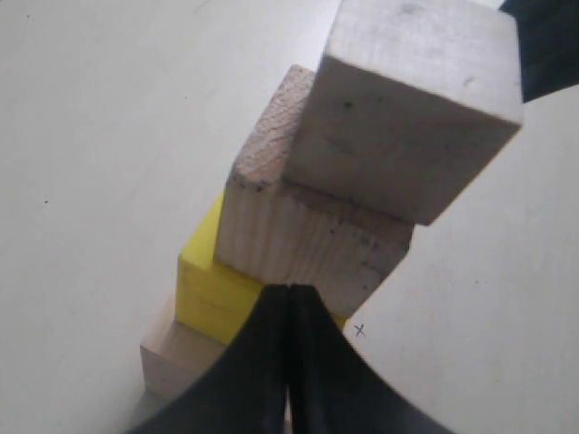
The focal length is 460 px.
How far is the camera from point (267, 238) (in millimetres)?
132

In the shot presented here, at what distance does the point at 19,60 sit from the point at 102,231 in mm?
173

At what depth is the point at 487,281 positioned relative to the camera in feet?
1.161

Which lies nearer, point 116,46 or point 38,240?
point 38,240

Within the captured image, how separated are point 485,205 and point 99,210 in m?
0.307

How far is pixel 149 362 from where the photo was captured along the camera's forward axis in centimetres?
21.1

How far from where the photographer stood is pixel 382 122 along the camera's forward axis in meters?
0.093

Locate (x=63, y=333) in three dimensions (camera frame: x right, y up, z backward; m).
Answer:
(-0.127, -0.065, -0.265)

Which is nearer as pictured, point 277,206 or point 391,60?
point 391,60

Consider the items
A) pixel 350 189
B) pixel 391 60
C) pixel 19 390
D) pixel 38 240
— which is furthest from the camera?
pixel 38 240

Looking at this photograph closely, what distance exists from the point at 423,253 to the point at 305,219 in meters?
0.257

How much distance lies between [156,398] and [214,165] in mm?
169

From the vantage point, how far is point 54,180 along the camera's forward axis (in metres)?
0.314

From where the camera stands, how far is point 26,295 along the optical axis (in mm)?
271

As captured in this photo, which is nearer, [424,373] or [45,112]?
[424,373]

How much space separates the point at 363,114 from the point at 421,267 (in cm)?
27.4

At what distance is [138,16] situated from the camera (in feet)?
1.394

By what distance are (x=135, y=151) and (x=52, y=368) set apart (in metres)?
0.158

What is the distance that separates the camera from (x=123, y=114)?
359 mm

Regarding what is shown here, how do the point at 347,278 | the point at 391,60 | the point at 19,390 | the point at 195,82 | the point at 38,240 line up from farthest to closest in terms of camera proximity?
the point at 195,82 > the point at 38,240 > the point at 19,390 > the point at 347,278 > the point at 391,60

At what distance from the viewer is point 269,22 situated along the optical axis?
1.535 feet

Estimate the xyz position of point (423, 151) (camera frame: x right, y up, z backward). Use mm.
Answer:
(28, 14, -96)

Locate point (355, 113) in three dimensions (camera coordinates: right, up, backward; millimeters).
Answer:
(13, 21, -93)
